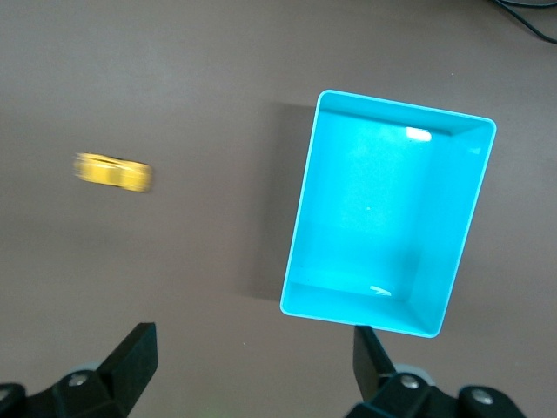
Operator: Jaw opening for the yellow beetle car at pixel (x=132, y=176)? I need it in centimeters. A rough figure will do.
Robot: 5 centimeters
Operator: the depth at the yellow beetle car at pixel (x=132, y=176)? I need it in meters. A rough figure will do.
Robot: 0.56 meters
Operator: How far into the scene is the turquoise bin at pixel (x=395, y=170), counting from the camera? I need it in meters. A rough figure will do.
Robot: 0.56 meters
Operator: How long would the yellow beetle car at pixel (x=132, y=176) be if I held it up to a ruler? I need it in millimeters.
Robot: 132 millimeters
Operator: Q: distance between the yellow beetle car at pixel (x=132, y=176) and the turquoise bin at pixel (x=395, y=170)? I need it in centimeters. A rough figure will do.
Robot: 44 centimeters
